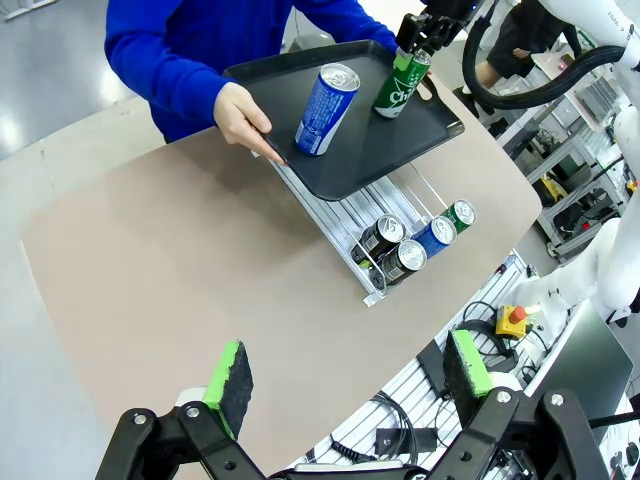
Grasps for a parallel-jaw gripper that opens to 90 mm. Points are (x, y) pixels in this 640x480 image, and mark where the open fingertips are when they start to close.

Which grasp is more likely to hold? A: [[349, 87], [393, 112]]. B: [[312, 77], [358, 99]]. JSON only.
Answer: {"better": "B", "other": "finger_hits_object"}

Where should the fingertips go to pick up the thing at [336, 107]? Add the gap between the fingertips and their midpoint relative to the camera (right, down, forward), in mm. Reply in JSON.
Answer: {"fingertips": [[306, 83], [357, 105]], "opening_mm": 75, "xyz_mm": [17, -202, 457]}

